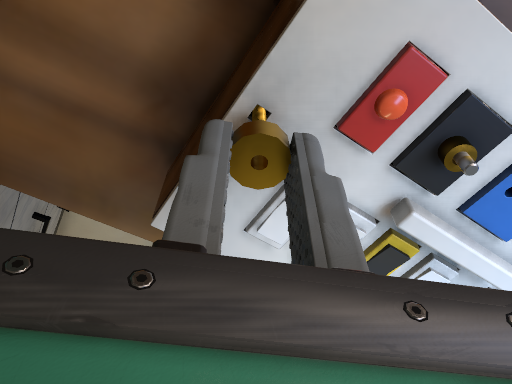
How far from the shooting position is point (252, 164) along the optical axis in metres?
0.157

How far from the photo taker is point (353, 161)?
0.194m

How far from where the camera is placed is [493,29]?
159 mm

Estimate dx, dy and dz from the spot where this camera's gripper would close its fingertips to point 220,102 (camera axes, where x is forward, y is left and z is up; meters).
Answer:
(0.044, 0.019, 0.028)

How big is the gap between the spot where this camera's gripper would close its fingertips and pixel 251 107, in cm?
2.5

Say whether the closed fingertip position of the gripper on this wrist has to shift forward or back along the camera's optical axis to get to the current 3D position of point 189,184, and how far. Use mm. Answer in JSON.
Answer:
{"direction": "back", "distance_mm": 46}

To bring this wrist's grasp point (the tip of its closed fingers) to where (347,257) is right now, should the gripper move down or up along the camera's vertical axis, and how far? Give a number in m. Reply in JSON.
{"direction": "down", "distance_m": 0.034}

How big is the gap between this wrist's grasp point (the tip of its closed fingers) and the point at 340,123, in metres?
0.041

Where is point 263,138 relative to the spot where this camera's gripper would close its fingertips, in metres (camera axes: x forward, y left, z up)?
(-0.016, -0.001, 0.002)

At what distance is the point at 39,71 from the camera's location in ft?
0.736

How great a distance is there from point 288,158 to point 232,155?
0.021m

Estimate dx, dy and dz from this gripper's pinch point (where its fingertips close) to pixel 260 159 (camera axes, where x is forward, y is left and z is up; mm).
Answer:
(-1, -1, -5)

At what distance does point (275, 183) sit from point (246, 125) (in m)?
0.025

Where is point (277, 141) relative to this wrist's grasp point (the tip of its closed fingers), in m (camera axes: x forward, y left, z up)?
(-0.015, -0.007, 0.001)

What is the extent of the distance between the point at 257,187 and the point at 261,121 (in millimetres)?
26

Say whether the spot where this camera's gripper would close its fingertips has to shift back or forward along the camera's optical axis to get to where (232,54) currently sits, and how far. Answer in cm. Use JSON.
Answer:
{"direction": "forward", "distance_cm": 5.5}

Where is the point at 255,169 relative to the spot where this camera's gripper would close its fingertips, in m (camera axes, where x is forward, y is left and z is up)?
(-0.008, 0.001, -0.009)

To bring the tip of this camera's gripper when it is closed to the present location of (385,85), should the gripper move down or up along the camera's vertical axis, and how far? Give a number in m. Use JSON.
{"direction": "up", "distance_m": 0.026}

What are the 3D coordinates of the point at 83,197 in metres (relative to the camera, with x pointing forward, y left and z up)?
(0.274, 0.116, -0.004)

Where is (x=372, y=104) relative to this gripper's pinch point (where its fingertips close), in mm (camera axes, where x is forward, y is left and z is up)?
(9, -48, 20)
